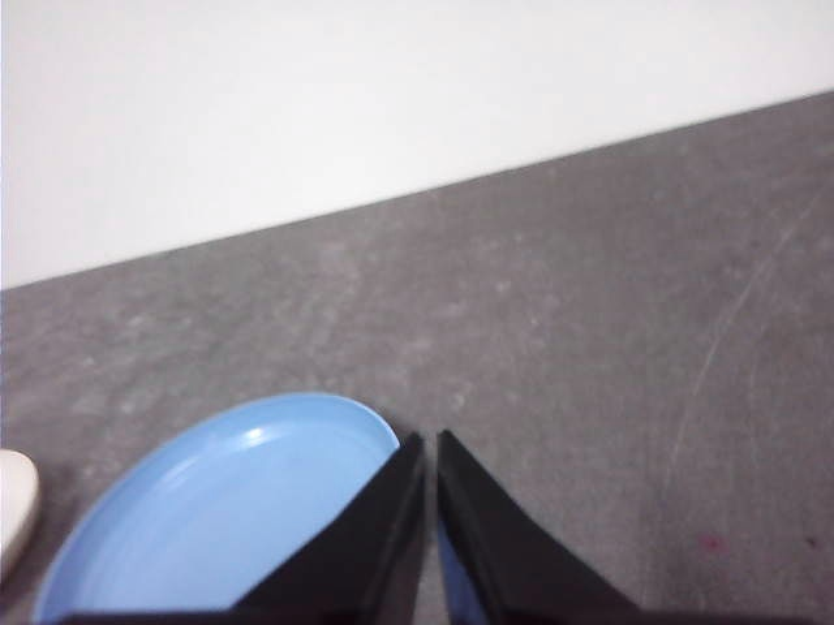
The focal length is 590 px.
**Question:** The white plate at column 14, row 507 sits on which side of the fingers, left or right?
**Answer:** left

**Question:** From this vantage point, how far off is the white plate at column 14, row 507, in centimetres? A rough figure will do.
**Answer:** 40

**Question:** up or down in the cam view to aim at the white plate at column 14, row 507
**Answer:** down

